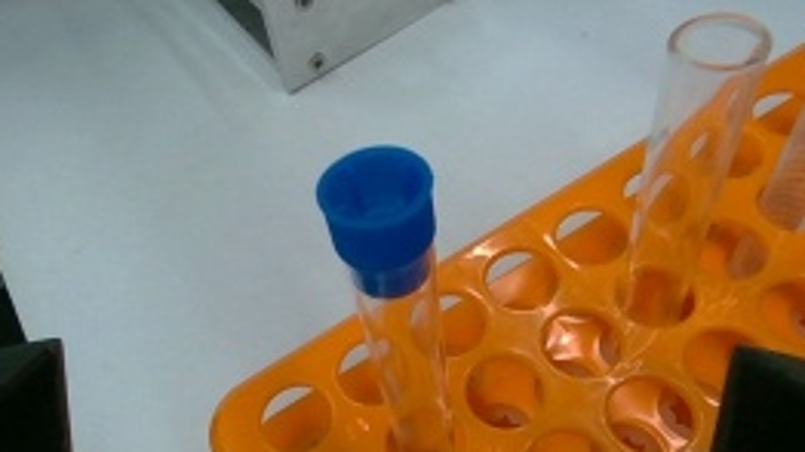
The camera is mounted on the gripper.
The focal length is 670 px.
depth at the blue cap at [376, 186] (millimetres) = 94
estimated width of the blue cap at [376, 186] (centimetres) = 1.5
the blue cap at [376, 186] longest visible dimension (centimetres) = 2.2
